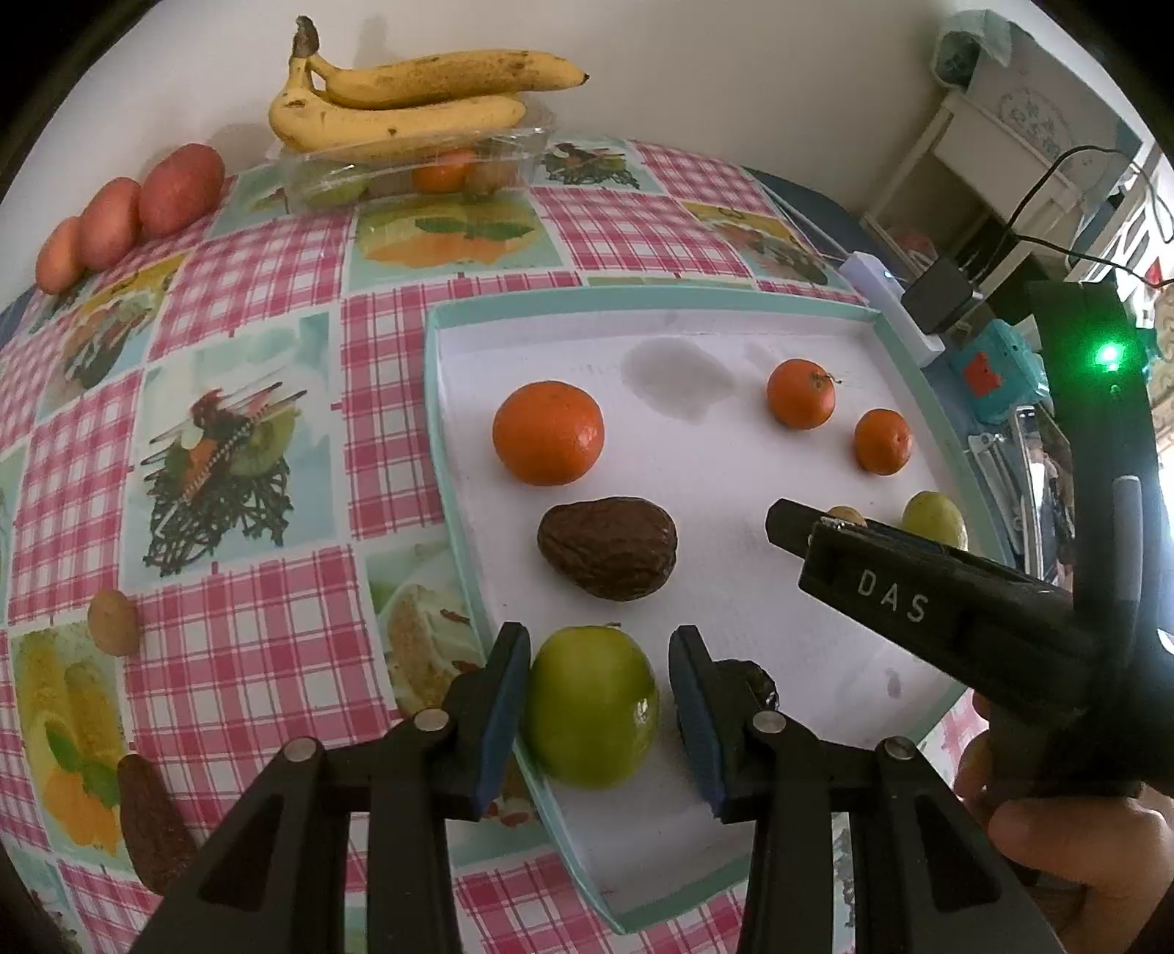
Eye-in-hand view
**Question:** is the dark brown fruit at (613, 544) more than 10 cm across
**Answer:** No

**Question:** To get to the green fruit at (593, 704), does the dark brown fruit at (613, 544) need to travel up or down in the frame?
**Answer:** down

